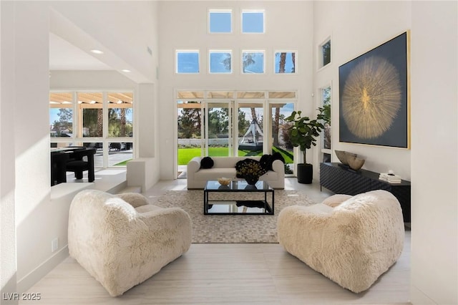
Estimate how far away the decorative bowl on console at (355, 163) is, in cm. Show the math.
Endpoints: (347, 162), (364, 162)
Physical size ≈ 31.3 cm
Size in pixels = 364 - 347 = 17 px
Focal length ≈ 260 px
Depth = focal length · physical size / size in pixels = 260 · 31.3 / 17 = 478.7 cm
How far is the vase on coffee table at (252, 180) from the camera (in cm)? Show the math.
Endpoints: (244, 179), (258, 179)
Physical size ≈ 25.6 cm
Size in pixels = 258 - 244 = 14 px
Depth = focal length · physical size / size in pixels = 260 · 25.6 / 14 = 475.4 cm
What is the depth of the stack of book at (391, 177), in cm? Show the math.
Endpoints: (379, 176), (401, 180)
Physical size ≈ 32.2 cm
Size in pixels = √((401 - 379)² + (180 - 176)²) = 22 px
Depth = focal length · physical size / size in pixels = 260 · 32.2 / 22 = 380.5 cm
